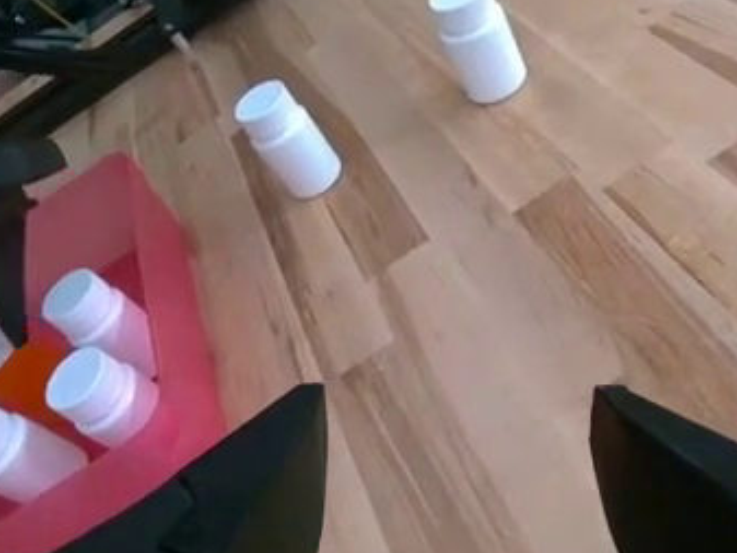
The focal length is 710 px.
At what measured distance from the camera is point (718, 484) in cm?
7.0

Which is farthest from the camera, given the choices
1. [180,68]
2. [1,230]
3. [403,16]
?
[180,68]

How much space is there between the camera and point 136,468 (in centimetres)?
33.9

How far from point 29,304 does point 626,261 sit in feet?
1.416

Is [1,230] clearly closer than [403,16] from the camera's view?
Yes

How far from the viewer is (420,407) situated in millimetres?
338

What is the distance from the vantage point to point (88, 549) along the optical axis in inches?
2.45

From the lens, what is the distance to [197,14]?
0.733 m

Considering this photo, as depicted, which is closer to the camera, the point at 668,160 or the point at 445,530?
the point at 445,530

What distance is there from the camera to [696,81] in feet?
1.246

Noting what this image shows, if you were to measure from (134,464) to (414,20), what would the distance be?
0.389 m

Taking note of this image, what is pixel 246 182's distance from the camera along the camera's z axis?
52.5 cm

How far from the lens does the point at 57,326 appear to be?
1.316ft

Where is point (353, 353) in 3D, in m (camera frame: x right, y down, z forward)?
(-0.008, 0.041, 0.379)

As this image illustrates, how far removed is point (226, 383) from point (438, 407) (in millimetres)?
137

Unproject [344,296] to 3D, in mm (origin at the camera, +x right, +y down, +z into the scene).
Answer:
(-13, 11, 408)

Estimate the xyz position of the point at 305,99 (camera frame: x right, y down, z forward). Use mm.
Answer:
(-49, -137, 558)

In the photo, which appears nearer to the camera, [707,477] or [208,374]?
[707,477]

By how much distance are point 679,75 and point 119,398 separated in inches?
13.49

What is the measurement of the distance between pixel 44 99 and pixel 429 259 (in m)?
0.563

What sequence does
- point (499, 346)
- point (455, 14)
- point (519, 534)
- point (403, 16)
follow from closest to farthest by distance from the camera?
point (519, 534)
point (499, 346)
point (455, 14)
point (403, 16)

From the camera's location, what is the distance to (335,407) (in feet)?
1.190

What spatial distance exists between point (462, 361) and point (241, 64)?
1.358 feet
